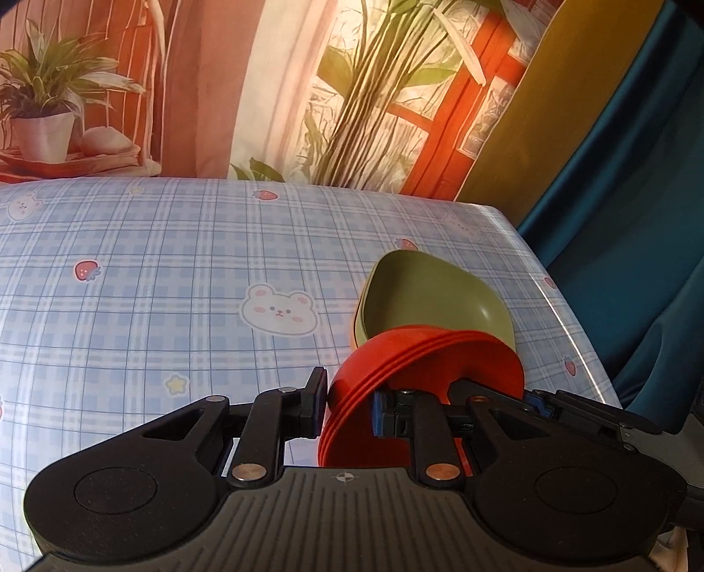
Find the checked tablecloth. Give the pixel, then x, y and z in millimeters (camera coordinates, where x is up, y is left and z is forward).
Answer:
(176, 273), at (19, 150, 266)

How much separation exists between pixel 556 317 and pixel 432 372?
1.152 ft

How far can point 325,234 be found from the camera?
14.26 inches

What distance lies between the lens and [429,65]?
14.47 inches

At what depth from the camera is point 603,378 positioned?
0.36m

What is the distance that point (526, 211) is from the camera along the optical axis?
668 millimetres

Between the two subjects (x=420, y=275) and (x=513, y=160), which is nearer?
(x=420, y=275)

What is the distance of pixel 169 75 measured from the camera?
0.32 meters

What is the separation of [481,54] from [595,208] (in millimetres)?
381

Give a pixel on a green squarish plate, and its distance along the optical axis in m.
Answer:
(431, 299), 0.321 m

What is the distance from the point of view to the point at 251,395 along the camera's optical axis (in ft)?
0.74

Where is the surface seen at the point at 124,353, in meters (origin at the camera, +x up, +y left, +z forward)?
(-0.044, 0.166, 0.205)

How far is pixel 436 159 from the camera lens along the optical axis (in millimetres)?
492

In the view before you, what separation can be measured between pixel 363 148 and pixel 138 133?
34.7cm

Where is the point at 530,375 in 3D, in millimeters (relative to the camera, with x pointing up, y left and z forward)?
(-92, -210, 323)

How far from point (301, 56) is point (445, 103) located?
223 millimetres

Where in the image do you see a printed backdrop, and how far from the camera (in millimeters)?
[308, 88], 385 millimeters

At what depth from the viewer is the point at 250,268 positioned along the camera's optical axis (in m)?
0.30

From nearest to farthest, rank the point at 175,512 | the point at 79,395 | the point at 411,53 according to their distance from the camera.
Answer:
1. the point at 175,512
2. the point at 79,395
3. the point at 411,53

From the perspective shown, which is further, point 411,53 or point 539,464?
point 411,53
